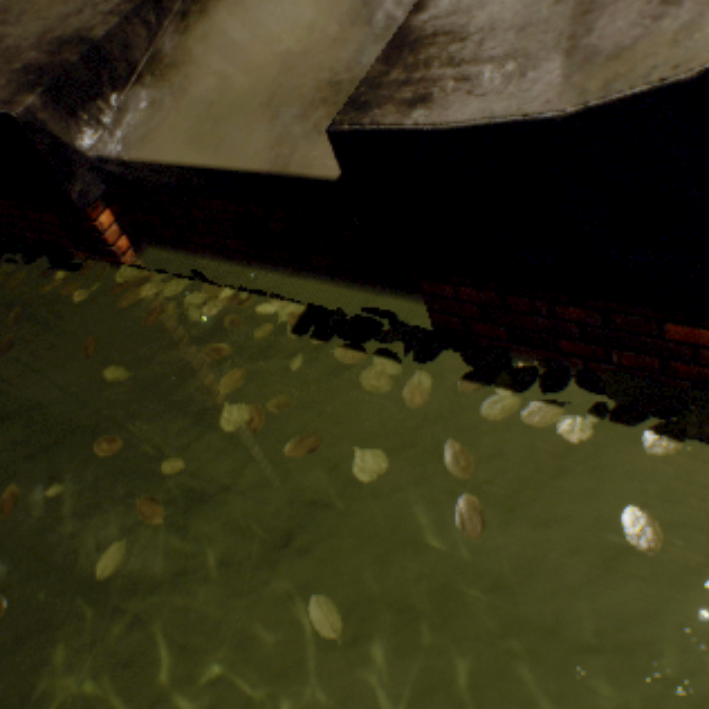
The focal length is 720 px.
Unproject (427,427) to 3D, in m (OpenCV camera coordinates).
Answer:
(0.38, 0.37, 4.26)

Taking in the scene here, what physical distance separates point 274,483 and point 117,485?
2169 millimetres

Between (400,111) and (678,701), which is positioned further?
(678,701)

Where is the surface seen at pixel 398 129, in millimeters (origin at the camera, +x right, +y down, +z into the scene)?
(124, -672, 2068)

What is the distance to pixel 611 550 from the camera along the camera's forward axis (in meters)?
3.98

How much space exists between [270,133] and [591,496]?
2.20 metres

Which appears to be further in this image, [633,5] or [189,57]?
[189,57]

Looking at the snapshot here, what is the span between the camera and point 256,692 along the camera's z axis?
611cm

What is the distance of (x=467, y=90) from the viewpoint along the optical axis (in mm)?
2060

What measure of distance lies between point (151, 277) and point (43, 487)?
479 centimetres

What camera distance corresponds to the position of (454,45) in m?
2.25

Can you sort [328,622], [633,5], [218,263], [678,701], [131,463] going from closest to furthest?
[633,5], [328,622], [218,263], [678,701], [131,463]

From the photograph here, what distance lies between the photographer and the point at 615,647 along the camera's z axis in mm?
5078

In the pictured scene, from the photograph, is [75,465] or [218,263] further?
[75,465]

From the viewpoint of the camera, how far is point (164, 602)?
21.8 ft

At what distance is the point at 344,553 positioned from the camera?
5939 millimetres

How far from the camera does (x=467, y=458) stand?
2.70 metres

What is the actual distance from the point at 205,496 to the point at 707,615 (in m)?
3.90

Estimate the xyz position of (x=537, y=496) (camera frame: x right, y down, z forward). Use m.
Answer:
(0.86, 0.65, 3.87)

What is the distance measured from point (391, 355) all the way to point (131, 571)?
4867 mm

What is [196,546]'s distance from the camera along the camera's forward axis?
668 centimetres

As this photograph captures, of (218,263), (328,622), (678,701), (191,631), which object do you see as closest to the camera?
(328,622)

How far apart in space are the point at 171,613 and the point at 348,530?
185 cm
